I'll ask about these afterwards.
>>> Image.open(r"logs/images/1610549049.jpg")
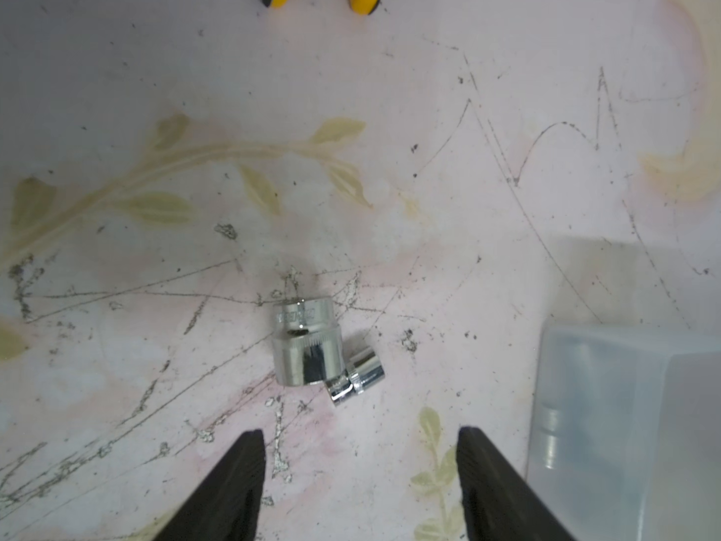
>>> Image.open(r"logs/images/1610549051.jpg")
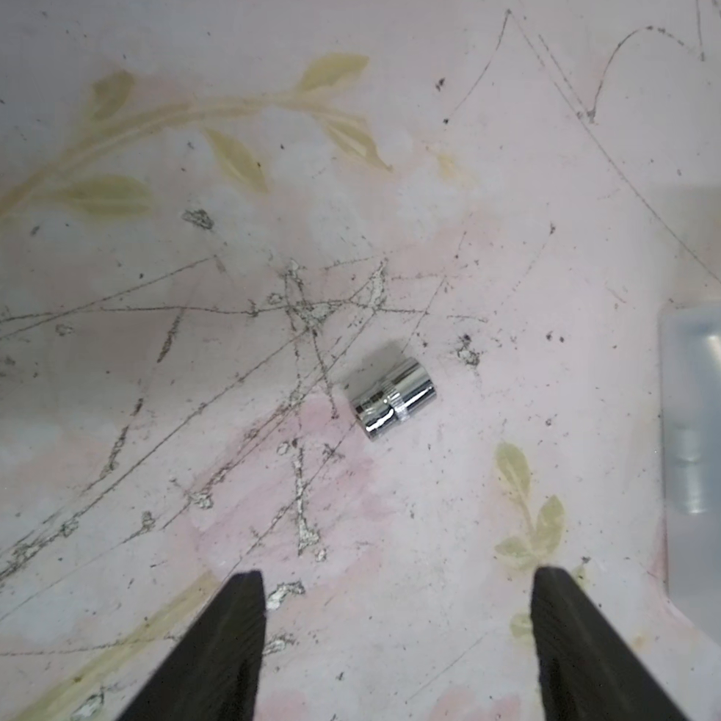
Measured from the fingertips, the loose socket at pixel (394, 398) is 0.08 meters away.
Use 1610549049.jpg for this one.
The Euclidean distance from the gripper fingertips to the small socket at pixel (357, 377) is 0.07 meters.
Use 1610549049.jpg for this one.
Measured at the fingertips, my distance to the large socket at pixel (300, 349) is 0.05 meters.
